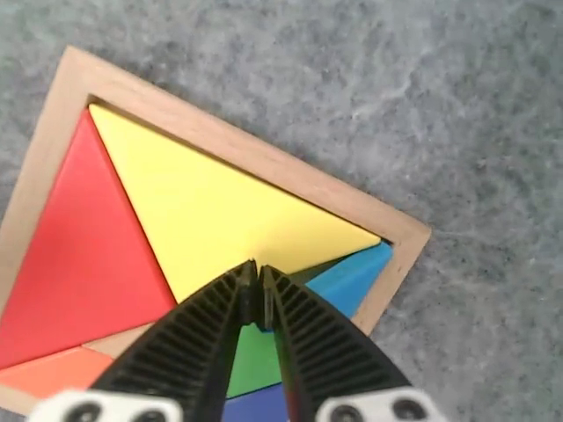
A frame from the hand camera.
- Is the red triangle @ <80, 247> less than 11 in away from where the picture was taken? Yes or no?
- Yes.
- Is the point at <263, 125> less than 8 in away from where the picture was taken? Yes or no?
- Yes.
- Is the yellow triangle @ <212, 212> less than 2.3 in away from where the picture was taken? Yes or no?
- No.
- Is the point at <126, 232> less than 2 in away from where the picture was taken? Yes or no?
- No.
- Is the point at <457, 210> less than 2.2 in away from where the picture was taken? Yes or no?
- No.
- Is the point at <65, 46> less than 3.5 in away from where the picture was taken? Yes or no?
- No.
